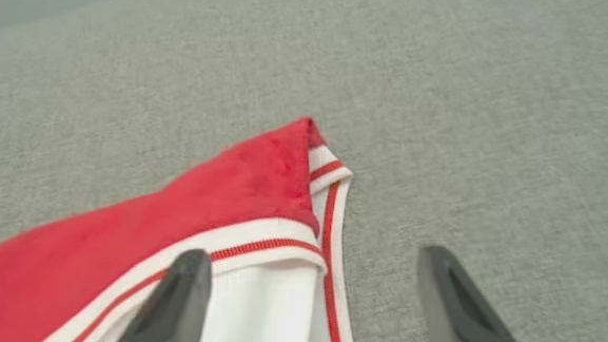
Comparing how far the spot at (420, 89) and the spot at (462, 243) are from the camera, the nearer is the spot at (462, 243).
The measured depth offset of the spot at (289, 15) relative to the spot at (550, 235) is 0.124 metres.
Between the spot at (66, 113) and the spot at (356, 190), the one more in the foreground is the spot at (356, 190).
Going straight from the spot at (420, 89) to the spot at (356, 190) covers 0.066 metres.
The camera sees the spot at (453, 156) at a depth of 0.217 metres.
